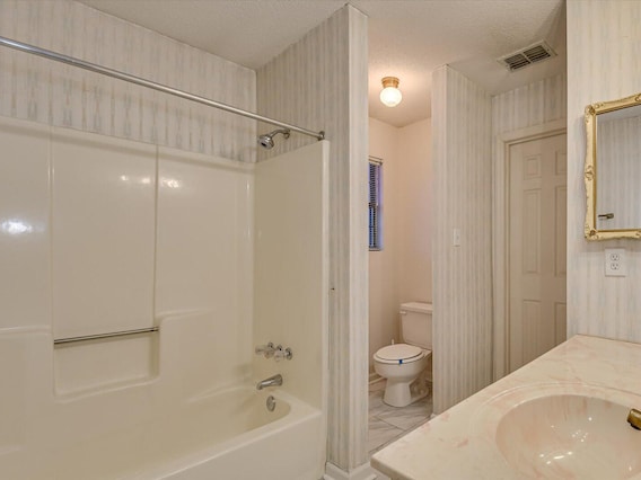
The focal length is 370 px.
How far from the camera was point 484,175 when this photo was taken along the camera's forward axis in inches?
113

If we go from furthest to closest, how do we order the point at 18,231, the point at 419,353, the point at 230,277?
the point at 419,353 → the point at 230,277 → the point at 18,231

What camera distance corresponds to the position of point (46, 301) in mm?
1670

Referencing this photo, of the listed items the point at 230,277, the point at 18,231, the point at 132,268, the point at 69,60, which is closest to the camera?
the point at 69,60

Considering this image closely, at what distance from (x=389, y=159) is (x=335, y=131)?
72.4 inches

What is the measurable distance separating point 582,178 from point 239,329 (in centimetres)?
197

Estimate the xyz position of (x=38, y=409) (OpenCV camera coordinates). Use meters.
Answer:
(-1.23, 0.74, 1.61)

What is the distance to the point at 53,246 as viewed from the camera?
1704 mm

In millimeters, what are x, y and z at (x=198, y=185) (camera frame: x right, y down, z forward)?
(-719, -321, 2177)

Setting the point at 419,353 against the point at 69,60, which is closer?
the point at 69,60

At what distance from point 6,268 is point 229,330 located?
114cm

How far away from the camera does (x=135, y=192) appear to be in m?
1.96

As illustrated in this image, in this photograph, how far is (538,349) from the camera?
2.73 meters

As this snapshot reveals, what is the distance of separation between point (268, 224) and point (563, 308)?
213 cm

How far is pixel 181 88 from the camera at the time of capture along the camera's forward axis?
220 cm

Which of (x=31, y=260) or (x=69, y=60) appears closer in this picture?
(x=69, y=60)

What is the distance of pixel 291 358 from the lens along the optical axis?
206 centimetres

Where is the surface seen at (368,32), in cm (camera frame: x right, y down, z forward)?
(27, -117, 211)

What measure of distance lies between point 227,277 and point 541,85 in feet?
8.47

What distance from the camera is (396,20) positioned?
79.1 inches

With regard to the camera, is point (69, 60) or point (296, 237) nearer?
point (69, 60)

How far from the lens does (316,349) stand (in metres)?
1.92

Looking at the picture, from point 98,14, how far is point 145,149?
27.7 inches
